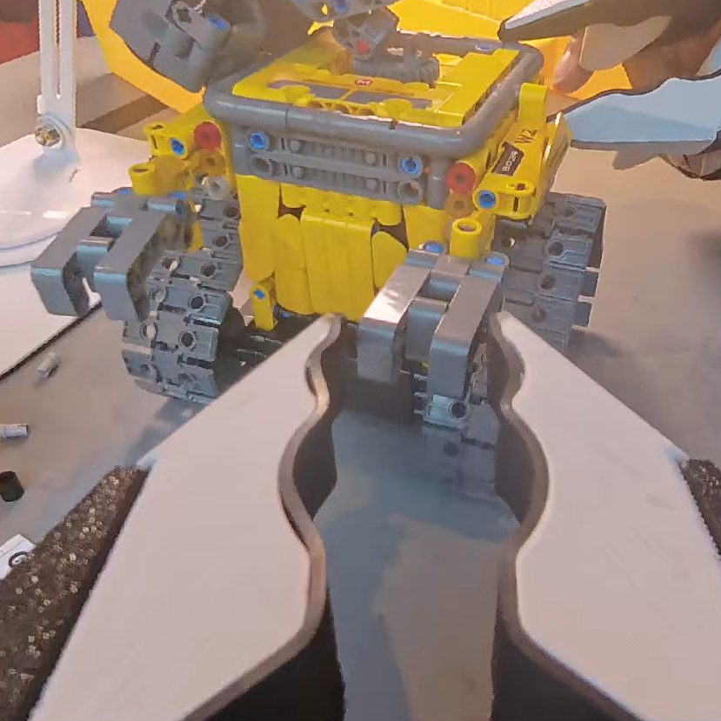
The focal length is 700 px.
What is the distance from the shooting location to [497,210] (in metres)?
0.19

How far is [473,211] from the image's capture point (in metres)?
0.19

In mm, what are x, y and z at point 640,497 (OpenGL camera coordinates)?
(36, -18, -85)

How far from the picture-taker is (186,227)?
0.21 m

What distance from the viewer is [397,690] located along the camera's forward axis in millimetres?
190

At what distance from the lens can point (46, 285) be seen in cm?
19.0

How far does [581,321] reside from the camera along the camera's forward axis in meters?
0.29

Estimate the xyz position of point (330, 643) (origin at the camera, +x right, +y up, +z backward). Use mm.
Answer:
(-3, -33, -80)

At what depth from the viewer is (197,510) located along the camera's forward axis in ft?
0.29

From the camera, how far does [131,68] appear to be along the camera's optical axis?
0.54 meters

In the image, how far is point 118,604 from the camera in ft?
0.25

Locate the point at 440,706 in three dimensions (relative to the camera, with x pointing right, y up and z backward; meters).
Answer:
(0.022, -0.095, -0.185)
